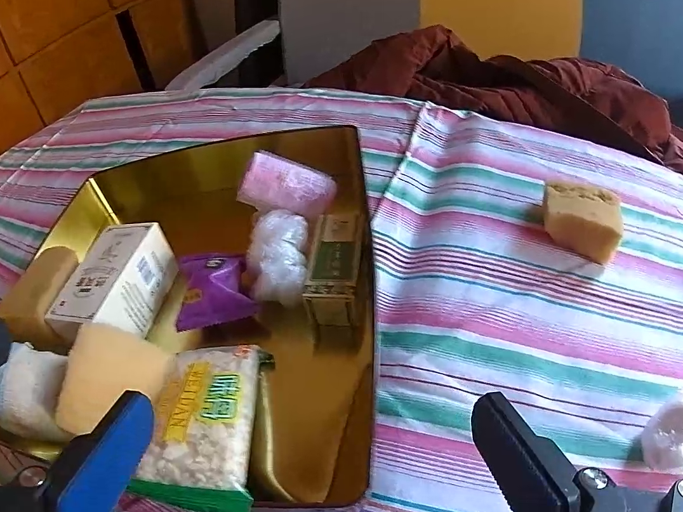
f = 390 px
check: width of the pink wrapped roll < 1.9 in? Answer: Yes
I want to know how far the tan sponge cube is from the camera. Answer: 9 in
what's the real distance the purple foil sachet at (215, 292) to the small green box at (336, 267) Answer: 3 in
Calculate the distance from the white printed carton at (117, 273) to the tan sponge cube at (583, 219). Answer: 13 in
